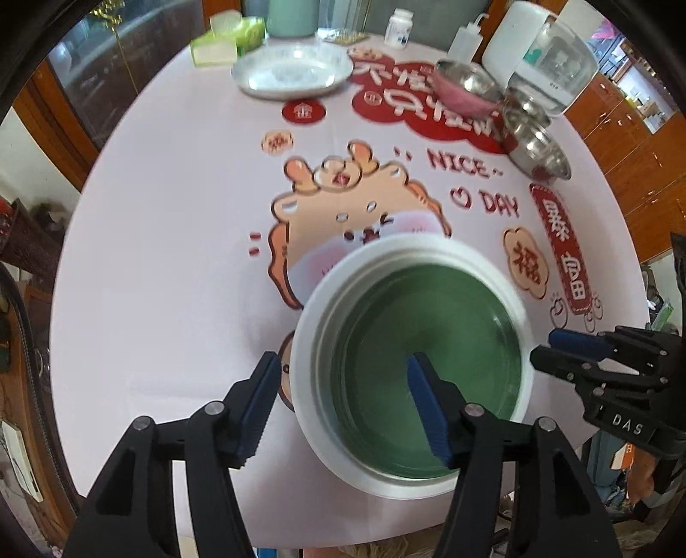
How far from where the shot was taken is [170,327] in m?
0.186

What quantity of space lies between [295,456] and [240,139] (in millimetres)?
317

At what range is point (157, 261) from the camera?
198 millimetres

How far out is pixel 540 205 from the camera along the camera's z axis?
0.966 ft

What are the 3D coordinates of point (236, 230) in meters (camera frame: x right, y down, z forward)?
(-0.093, -0.054, 0.217)

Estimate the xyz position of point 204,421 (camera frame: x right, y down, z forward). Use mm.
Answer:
(-42, 40, 66)

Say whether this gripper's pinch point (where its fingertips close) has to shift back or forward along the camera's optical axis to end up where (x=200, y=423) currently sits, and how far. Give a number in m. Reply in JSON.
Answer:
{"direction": "back", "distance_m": 0.066}

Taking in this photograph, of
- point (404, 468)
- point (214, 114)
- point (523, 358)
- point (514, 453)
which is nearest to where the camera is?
point (514, 453)

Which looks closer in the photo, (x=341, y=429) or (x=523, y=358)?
(x=341, y=429)

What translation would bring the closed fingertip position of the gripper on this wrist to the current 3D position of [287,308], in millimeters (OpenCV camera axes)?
(-43, -21, 75)

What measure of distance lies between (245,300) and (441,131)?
0.328 m

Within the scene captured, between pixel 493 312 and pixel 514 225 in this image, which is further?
pixel 514 225

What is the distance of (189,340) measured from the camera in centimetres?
18.6

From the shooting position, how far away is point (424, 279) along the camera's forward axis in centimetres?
21.6

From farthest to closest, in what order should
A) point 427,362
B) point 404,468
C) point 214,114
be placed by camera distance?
point 214,114
point 404,468
point 427,362

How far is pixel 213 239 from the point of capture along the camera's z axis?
21.2 cm

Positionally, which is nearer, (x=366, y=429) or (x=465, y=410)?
(x=465, y=410)

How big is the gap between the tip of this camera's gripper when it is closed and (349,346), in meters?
0.063

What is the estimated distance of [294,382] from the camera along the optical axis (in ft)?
0.564

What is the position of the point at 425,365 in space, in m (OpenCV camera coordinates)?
(0.035, 0.031, 0.103)

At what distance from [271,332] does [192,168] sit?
197 millimetres

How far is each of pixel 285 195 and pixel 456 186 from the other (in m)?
0.192

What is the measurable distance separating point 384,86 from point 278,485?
51.1 cm

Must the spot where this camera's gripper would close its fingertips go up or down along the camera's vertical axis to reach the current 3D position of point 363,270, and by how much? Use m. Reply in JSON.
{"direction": "up", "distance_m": 0.051}

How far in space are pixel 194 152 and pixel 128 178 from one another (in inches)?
3.62

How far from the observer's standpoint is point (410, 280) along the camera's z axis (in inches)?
8.43

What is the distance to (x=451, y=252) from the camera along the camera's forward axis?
0.722 feet
